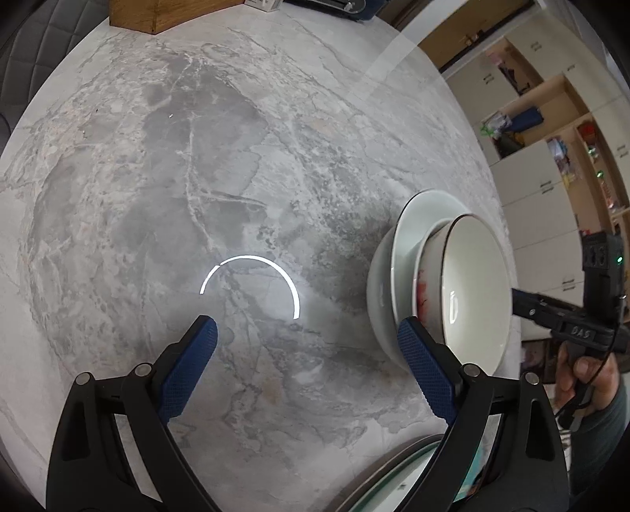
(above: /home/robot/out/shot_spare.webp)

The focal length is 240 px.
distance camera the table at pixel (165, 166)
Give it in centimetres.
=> 15.7
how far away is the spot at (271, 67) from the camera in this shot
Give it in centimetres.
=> 23.0
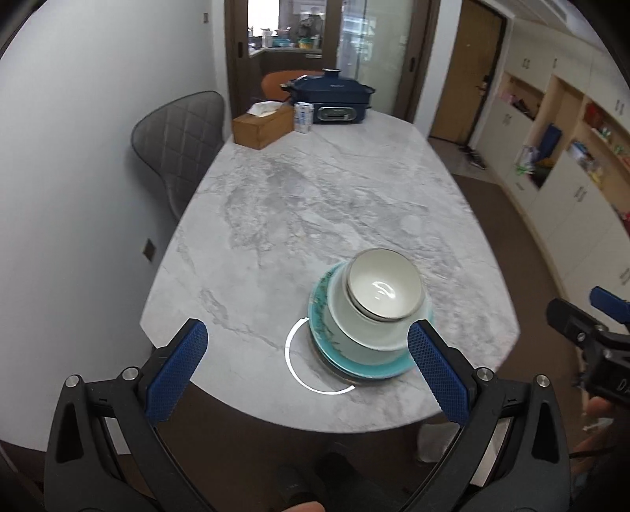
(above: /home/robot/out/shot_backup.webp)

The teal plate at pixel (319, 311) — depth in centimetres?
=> 36.4
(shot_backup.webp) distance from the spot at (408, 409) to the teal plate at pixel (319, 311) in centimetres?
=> 21.0
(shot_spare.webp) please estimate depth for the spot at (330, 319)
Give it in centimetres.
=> 18.5
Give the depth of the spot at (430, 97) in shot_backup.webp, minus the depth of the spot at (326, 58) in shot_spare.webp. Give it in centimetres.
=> 143.6
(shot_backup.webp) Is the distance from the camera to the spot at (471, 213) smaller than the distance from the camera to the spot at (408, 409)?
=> No
